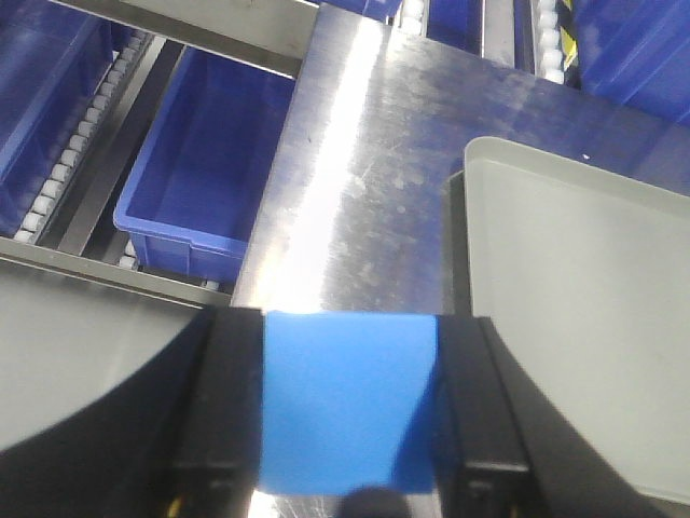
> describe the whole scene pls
A shiny metal surface runs through the middle, with a pale grey tray on the right and blue plastic bins by white rollers on the left. More blue plastic and rollers show along the top. Blurry dark gripper fingers come in from the bottom with a light blue block between them.
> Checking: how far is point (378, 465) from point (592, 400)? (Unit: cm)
25.1
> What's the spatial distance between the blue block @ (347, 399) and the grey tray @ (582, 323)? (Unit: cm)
28.0
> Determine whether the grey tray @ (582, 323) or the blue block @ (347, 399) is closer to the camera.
blue block
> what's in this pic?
A gripper's dark fingers with a light blue block between them, over a metal work surface with a grey tray and blue bins nearby.
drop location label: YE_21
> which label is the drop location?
YE_21
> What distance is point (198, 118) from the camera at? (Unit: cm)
112.5
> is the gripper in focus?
No, it's blurry
